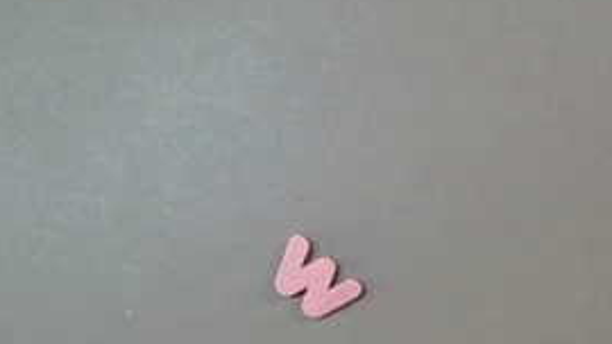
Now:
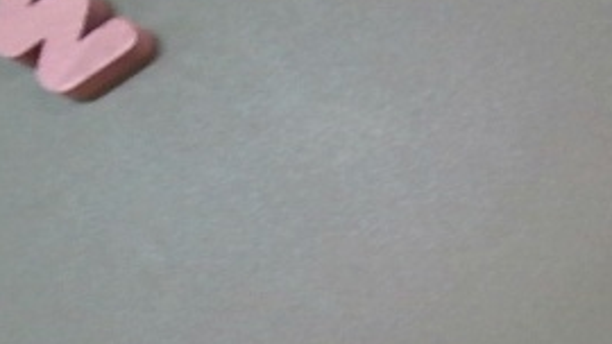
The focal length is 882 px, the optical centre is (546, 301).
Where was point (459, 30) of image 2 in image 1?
[532, 296]
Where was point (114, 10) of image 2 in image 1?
[341, 268]
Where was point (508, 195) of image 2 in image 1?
out of view
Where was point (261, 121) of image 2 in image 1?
[421, 336]
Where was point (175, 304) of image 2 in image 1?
out of view
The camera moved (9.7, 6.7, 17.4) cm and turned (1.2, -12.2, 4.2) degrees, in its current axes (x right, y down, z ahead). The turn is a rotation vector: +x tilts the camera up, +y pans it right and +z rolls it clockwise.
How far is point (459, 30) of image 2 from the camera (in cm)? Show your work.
Match in image 1: (532, 296)
Lens distortion: small
With the camera's turn undone = (532, 296) rotated by (-1.2, 12.2, -4.2) degrees = (722, 309)
Parallax in y = 309 - 30 = 279 px
Pixels from centre = 309 - 301 = 8 px
Depth = (focal length * move down - pixels from centre * move ahead) / parallax = (882 * 6.7 - 8 * 17.4) / 279 = (5909.4 - 139.2) / 279 = 5770.2 / 279 = 20.7 cm
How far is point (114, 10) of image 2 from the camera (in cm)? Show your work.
Match in image 1: (341, 268)
Lens distortion: small
With the camera's turn undone = (341, 268) rotated by (-1.2, 12.2, -4.2) degrees = (531, 295)
Parallax in x = 531 - 114 = 417 px
Pixels from centre = 531 - 546 = -15 px
Depth = (focal length * move right - pixels from centre * move ahead) / parallax = (882 * 9.7 - (-15) * 17.4) / 417 = (8555.4 - (-261)) / 417 = 8816.4 / 417 = 21.1 cm
